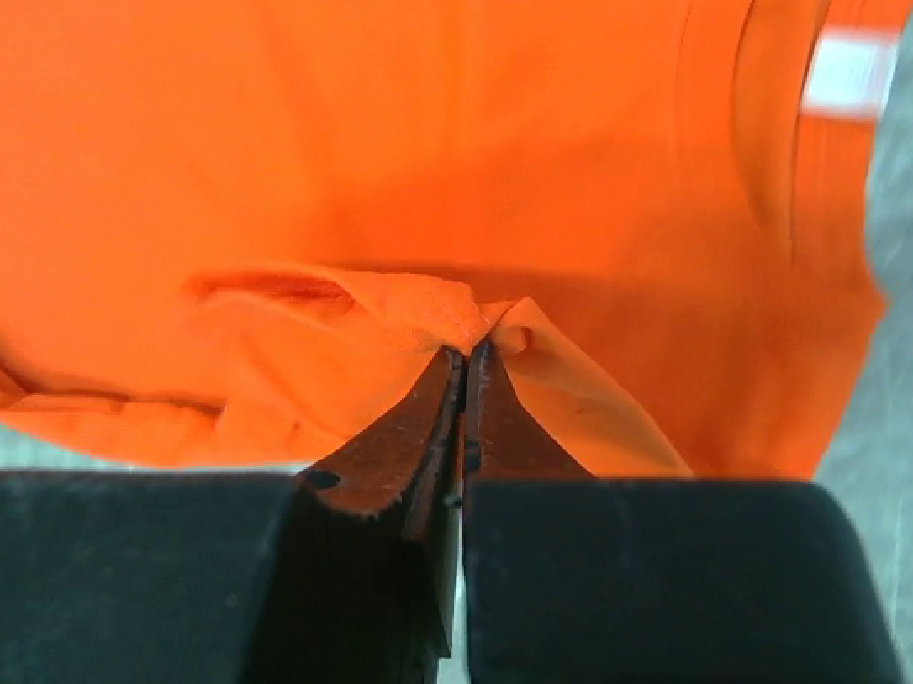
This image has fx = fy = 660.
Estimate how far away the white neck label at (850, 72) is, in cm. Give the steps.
True size ≈ 3.2 cm
Edge pixels: (841, 117), (859, 30)
Size in pixels = √((859 - 841)² + (117 - 30)²) = 89 px
Depth = focal length × true size / size in pixels = 660 × 3.2 / 89 = 23.7 cm
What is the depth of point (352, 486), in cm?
7.3
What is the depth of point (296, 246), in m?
0.262
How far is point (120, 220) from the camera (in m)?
0.264
